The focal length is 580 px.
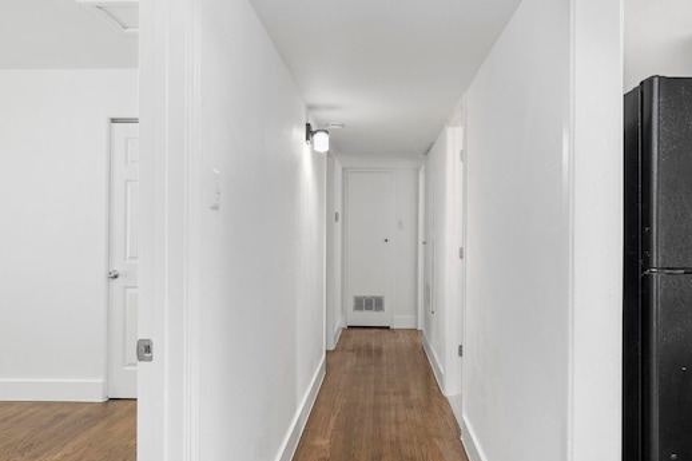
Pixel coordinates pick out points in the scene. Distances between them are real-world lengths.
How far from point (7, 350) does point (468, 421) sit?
11.1ft

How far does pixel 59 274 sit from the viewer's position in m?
4.38

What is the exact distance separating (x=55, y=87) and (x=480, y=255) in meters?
3.33

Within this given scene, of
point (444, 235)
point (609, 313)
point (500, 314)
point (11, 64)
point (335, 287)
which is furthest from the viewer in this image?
point (335, 287)

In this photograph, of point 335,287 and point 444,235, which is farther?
point 335,287

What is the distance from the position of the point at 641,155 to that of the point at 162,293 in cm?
137

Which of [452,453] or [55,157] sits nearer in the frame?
[452,453]

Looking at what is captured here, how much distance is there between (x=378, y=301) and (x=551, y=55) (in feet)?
20.6

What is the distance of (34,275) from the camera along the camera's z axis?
438 centimetres

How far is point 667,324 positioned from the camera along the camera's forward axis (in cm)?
153

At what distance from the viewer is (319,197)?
5.29 m

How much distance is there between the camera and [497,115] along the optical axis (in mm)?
2854

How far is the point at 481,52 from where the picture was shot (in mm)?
3057

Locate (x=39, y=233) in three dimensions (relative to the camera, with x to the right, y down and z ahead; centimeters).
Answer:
(-226, 2, 438)

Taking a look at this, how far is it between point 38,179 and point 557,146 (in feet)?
12.8

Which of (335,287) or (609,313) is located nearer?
(609,313)

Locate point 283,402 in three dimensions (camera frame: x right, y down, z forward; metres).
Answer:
(-0.34, 0.95, 3.21)

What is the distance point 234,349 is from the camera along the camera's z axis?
2154mm

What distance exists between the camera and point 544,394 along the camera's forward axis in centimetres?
199

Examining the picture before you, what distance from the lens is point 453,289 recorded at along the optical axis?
4.87 m

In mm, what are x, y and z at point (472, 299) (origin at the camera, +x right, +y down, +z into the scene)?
(758, 417, 3465)

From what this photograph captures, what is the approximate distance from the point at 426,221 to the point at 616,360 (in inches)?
220

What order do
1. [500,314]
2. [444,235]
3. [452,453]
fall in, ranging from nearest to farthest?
[500,314] → [452,453] → [444,235]
